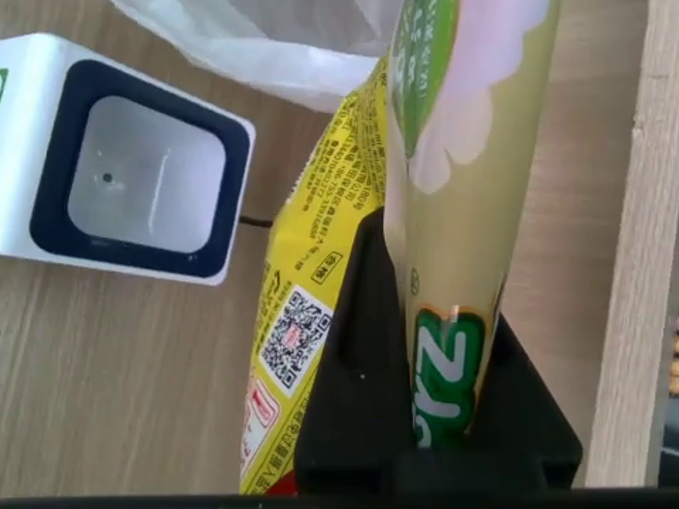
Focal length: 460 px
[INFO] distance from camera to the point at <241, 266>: 35 cm
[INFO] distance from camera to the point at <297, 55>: 27 cm
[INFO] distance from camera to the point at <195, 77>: 31 cm
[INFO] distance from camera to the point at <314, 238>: 15 cm
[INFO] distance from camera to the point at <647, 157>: 23 cm
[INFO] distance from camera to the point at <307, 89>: 28 cm
